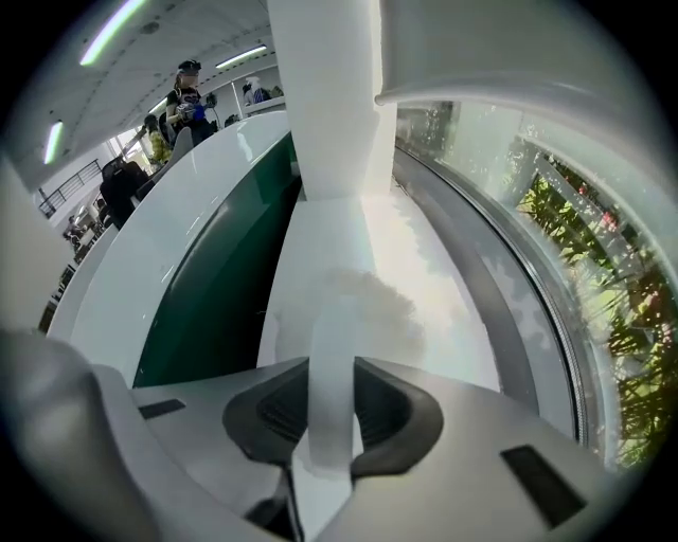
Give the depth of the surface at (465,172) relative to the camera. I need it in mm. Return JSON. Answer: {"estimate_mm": 272}
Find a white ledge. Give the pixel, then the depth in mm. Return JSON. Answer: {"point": [434, 264], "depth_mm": 203}
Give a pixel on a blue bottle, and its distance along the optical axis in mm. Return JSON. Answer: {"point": null, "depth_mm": null}
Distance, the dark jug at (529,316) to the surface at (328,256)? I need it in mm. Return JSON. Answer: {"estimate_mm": null}
